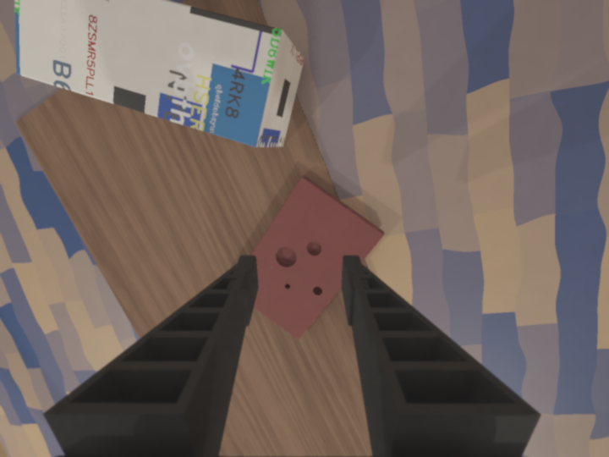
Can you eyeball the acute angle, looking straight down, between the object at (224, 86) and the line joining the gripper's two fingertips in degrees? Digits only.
16
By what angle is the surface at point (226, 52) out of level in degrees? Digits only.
0
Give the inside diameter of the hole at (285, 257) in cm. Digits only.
1.5
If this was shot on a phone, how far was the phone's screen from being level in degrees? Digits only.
19
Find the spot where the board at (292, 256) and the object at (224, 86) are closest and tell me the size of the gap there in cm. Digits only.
2.2
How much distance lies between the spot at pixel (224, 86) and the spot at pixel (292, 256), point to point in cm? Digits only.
11.2
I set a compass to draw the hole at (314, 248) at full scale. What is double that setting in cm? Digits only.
1.0
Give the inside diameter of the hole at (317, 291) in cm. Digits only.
0.7
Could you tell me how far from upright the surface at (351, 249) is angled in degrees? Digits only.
90
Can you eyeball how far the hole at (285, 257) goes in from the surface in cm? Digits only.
0.4
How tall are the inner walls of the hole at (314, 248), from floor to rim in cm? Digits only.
0.3
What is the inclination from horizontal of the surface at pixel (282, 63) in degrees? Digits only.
90
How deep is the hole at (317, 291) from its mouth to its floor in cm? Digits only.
0.5
